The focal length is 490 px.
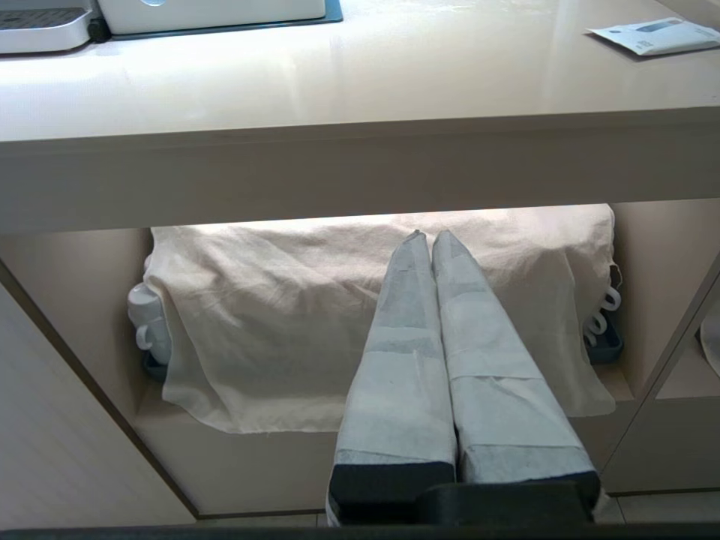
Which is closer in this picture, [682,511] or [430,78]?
[430,78]

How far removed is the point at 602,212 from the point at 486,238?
7.36 inches

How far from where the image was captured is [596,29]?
0.55 metres

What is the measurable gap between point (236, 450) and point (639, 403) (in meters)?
0.68

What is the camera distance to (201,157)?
44.9 cm

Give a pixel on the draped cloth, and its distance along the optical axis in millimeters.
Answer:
(283,323), 771 millimeters

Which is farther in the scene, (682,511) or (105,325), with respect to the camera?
(682,511)

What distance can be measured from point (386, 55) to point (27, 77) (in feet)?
1.32

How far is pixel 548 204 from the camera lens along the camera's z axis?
484 mm

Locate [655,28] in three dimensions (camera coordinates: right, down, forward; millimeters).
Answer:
(342, -279, 535)

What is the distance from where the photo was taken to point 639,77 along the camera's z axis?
0.45 meters

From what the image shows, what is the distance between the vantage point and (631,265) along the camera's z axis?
0.73 metres

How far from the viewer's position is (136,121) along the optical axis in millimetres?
454

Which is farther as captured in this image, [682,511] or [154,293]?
[682,511]

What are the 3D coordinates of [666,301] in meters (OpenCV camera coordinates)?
(0.429, 0.043, 0.646)

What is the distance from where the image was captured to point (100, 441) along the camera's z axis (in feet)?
2.62

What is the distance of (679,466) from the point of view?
916mm

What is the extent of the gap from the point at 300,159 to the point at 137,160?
147 millimetres
